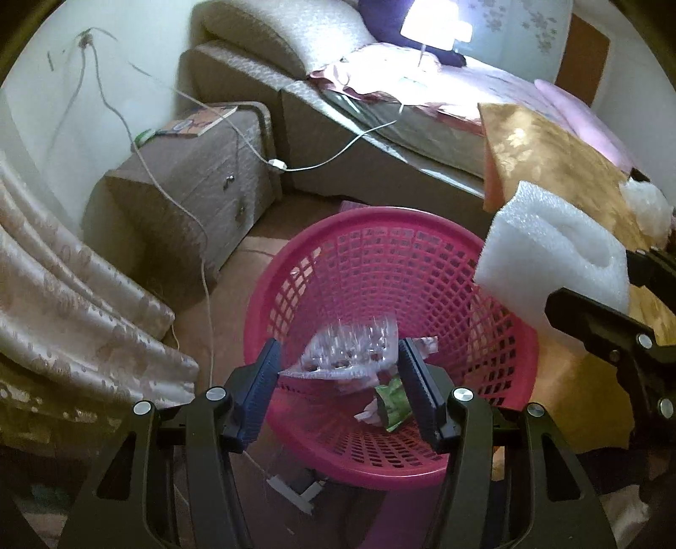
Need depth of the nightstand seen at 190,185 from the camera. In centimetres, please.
54.8 cm
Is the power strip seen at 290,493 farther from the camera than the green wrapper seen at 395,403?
Yes
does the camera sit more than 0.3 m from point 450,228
No
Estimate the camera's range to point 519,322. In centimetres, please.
16.1 cm
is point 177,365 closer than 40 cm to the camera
No
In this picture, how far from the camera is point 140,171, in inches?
19.0 in
